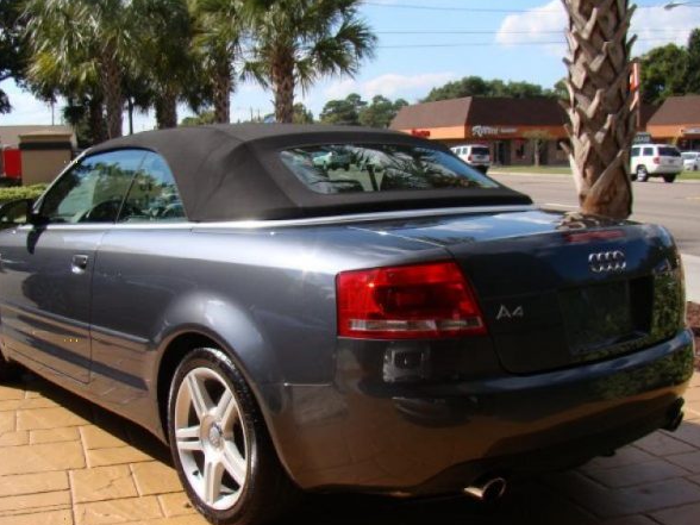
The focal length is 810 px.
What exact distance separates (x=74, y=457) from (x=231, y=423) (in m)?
1.34

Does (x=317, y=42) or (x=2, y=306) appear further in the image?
(x=317, y=42)

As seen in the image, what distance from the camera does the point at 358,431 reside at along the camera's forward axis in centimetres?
260

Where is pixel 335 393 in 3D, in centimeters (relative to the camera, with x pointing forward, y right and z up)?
(261, -5, -42)

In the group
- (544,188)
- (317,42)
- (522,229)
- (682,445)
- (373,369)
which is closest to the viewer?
(373,369)

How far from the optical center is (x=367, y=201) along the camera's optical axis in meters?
3.31

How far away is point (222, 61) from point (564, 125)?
489 inches

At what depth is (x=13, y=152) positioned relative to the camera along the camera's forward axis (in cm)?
4421

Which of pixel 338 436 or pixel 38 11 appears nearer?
pixel 338 436

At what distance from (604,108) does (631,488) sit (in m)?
3.59

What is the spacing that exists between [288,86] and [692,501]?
47.2ft

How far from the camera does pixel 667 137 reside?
238ft

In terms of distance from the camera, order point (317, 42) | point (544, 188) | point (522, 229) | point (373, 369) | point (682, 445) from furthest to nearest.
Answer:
point (544, 188)
point (317, 42)
point (682, 445)
point (522, 229)
point (373, 369)

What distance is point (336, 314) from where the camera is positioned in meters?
2.62

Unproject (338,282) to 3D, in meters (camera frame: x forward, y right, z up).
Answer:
(2.64, -0.04, -0.07)

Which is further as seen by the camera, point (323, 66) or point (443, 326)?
point (323, 66)

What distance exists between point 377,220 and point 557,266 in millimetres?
719

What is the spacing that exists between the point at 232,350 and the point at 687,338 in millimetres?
1816

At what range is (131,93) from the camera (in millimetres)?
36679

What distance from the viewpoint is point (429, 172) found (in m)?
3.88

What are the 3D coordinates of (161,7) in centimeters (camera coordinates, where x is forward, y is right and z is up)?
(1903, -446, 601)

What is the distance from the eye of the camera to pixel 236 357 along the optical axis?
9.49ft

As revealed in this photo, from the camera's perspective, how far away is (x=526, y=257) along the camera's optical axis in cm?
276
